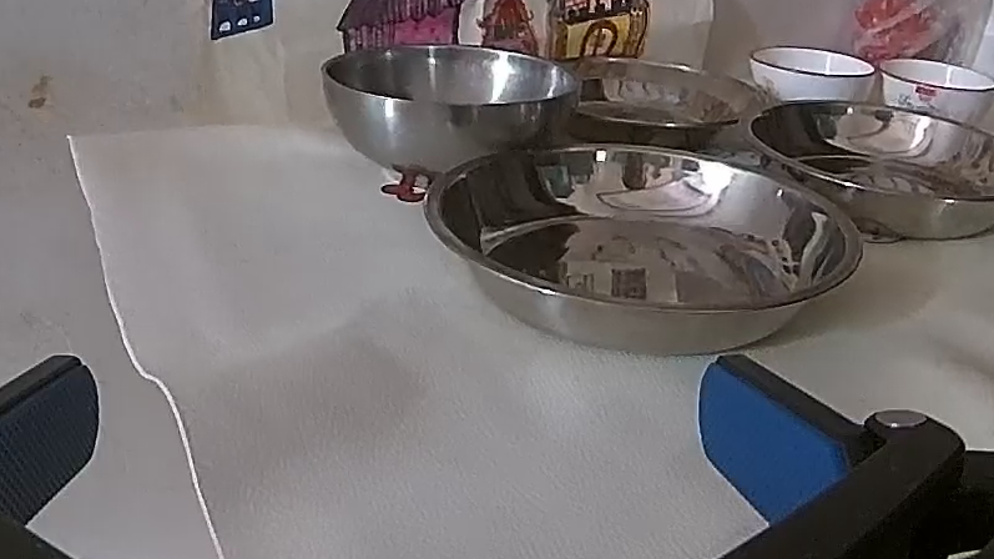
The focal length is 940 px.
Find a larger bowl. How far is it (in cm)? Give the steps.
Position in the image: (433, 110)
Edge pixels: (328, 109), (570, 109)
Span in the image = 570 - 328 = 242 px
Physical span: about 11.0 cm
Depth = focal length * physical span / span in the image = 940 * 11.0 / 242 = 42.7 cm
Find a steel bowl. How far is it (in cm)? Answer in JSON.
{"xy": [654, 251], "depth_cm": 35.6}
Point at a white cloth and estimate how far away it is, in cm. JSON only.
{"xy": [390, 448], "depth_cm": 24.6}
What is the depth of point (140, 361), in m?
0.286
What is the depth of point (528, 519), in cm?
21.9
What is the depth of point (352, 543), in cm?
21.0
